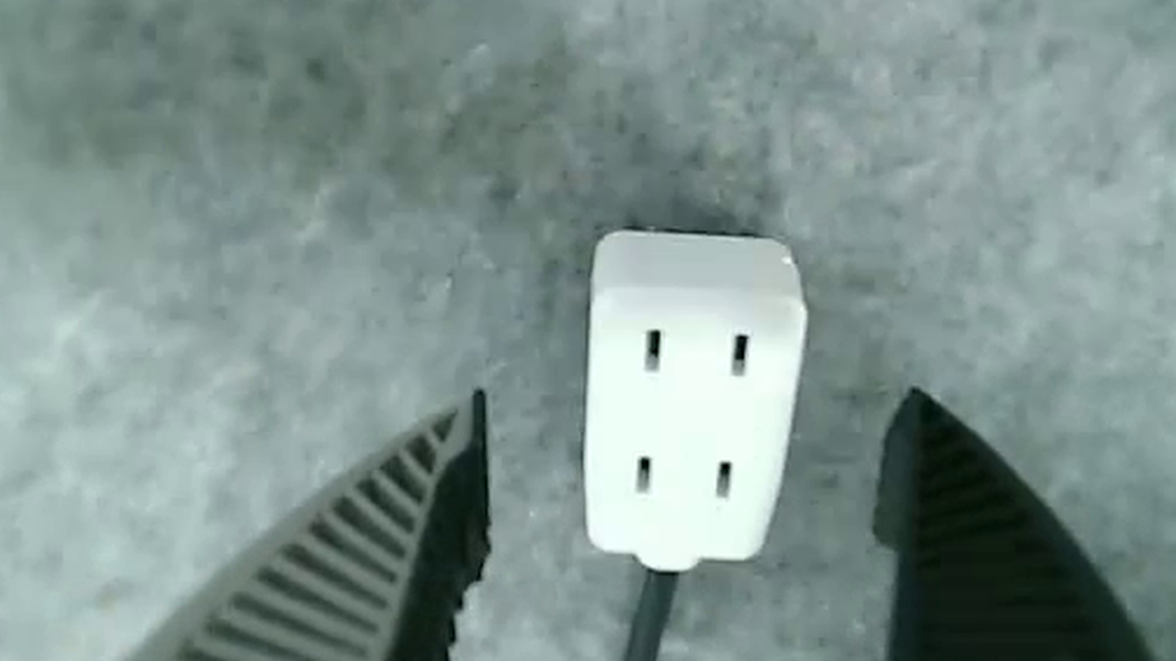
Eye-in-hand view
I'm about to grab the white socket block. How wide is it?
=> 1.2 in
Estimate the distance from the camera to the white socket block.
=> 5.9 in
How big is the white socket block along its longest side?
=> 2.1 in
